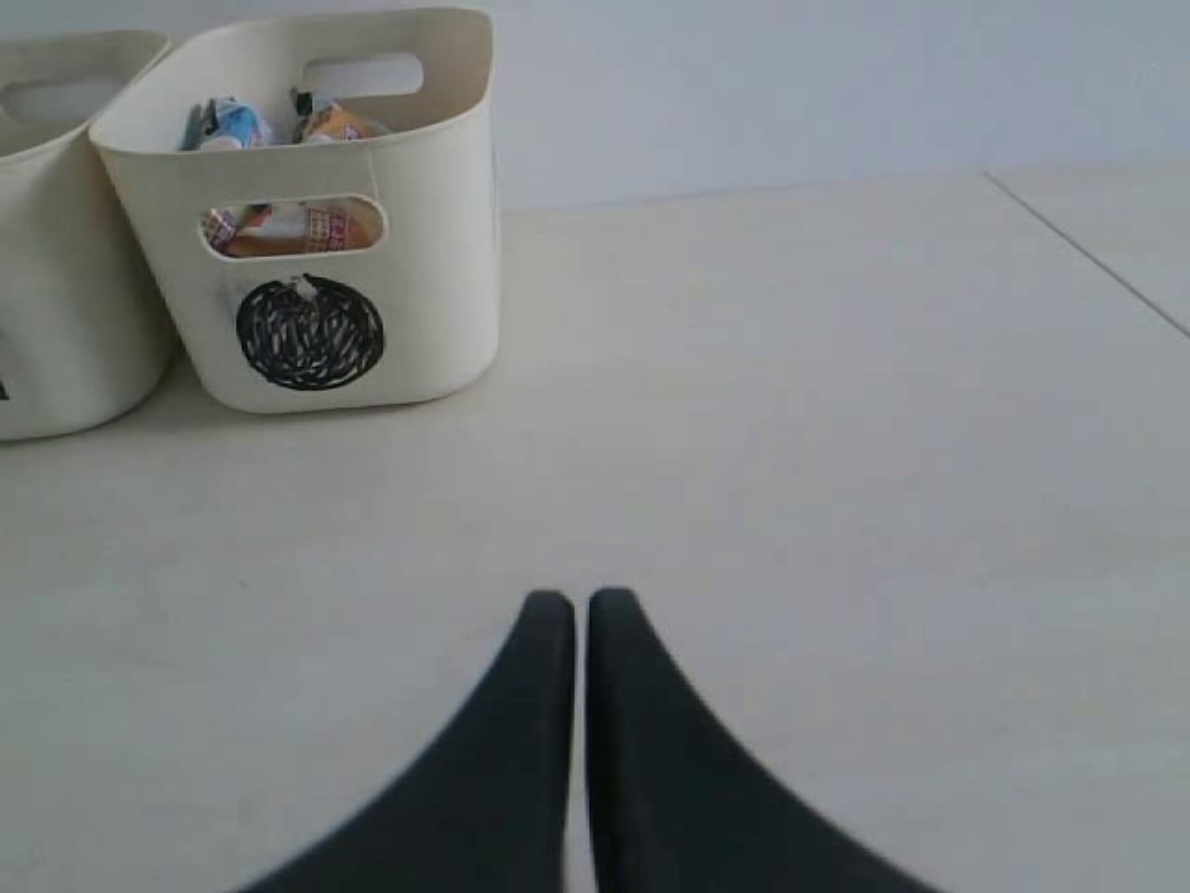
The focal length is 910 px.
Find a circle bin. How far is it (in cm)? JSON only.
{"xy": [391, 320], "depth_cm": 43.6}
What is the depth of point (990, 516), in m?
0.383
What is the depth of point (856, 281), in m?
0.557
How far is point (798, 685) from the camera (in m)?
0.319
